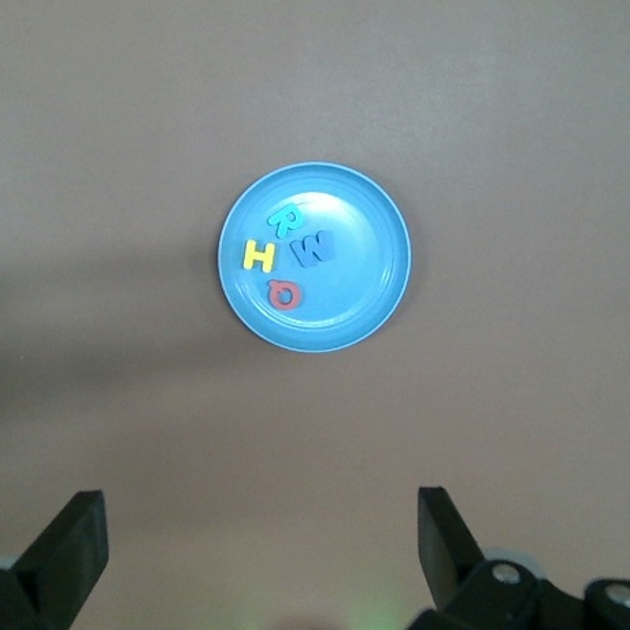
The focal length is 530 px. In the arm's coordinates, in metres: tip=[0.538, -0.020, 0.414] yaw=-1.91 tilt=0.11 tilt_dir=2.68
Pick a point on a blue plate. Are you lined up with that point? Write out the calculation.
Blue plate: pixel (315, 249)
Spot straight below the gripper: (289, 274)
Gap right in the image: about 0.028 m
Gap up in the image: about 0.027 m
Image right, in the arm's axes = (cos(yaw), sin(yaw)) = (cos(-1.91), sin(-1.91)) = (-0.333, -0.943)
Image up, in the arm's axes = (-sin(yaw), cos(yaw)) = (0.943, -0.333)
Move = gap right * image right + gap up * image up = 0.028 * (-0.333, -0.943) + 0.027 * (0.943, -0.333) = (0.016, -0.035) m
New position = tip + move = (0.538, -0.020) + (0.016, -0.035) = (0.554, -0.055) m
Length of the move = sqrt(0.016^2 + (-0.035)^2) = 0.038 m
Lined up (within 0.02 m)? 0.038 >= 0.02, so no
